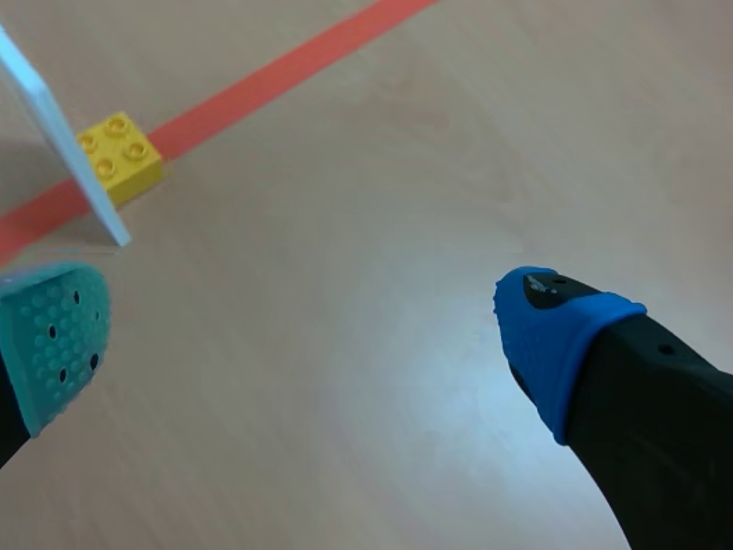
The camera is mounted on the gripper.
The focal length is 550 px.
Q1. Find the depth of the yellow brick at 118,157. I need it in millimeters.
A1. Around 250 mm.

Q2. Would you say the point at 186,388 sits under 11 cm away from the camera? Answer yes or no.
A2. No.

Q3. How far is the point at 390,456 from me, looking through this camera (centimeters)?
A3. The depth is 24.3 cm.

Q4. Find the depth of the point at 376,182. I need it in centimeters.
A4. Roughly 28.4 cm.

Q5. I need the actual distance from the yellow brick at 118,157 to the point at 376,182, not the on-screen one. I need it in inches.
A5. It comes to 5.0 in.

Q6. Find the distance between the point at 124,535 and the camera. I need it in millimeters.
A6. About 221 mm from the camera.

